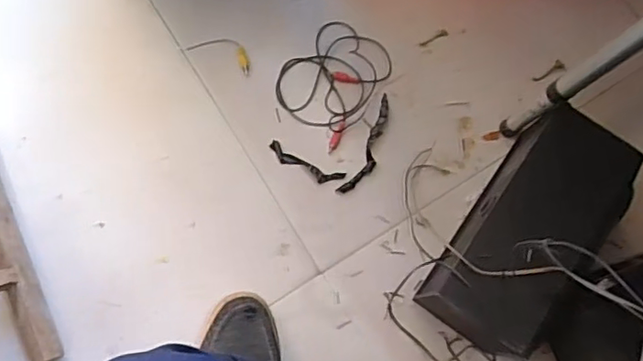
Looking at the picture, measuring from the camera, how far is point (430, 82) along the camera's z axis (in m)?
0.823

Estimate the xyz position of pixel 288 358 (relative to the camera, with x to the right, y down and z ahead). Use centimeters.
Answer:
(-4.0, 21.8, 71.3)

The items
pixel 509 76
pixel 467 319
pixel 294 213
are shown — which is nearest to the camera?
pixel 467 319

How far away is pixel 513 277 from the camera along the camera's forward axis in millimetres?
665

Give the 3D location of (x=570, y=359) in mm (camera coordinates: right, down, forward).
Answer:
(293, 211, 697)

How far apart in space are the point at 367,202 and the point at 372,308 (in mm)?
133

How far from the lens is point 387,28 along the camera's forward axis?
0.836m

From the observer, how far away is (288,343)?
0.718m

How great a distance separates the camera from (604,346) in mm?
642

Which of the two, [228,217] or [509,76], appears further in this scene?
[509,76]

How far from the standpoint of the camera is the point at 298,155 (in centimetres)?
77.1

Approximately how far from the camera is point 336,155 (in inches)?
30.44

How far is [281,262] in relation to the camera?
0.740m

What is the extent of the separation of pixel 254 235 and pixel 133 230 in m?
0.155

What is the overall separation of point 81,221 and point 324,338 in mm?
340

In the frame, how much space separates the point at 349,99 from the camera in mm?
793

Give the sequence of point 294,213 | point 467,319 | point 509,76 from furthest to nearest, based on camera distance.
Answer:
point 509,76 > point 294,213 > point 467,319

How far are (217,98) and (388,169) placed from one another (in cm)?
25.0

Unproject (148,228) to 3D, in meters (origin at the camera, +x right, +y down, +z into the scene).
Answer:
(-0.222, 0.062, 0.742)

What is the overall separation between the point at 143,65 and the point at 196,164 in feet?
0.518

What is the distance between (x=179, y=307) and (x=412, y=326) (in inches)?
11.35

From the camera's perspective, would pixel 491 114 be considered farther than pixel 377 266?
Yes
